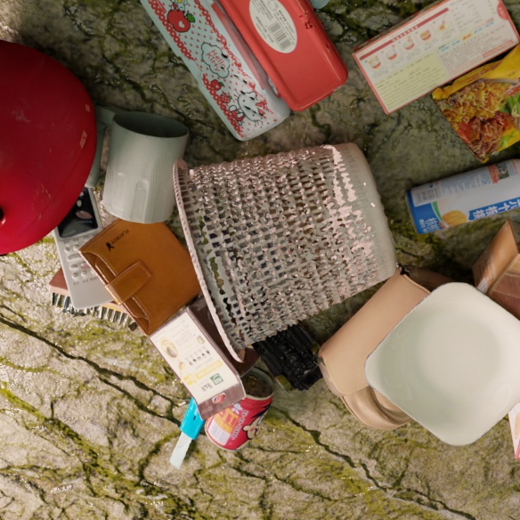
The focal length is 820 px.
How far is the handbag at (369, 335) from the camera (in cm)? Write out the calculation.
Opposite edges: (419, 268), (372, 427)
True size ≈ 19.6 cm
Apparent size = √((419 - 372)² + (427 - 268)²) = 166 px
Distance = focal length · true size / apparent size = 820 · 19.6 / 166 = 96.8 cm
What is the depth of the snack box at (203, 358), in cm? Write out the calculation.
Opposite edges: (179, 311), (239, 401)
True size ≈ 13.1 cm
Apparent size = √((239 - 179)² + (401 - 311)²) = 108 px
Distance = focal length · true size / apparent size = 820 · 13.1 / 108 = 99.5 cm
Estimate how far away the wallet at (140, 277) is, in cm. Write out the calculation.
Opposite edges: (108, 225), (180, 310)
True size ≈ 13.0 cm
Apparent size = √((180 - 108)² + (310 - 225)²) = 111 px
Distance = focal length · true size / apparent size = 820 · 13.0 / 111 = 96.0 cm
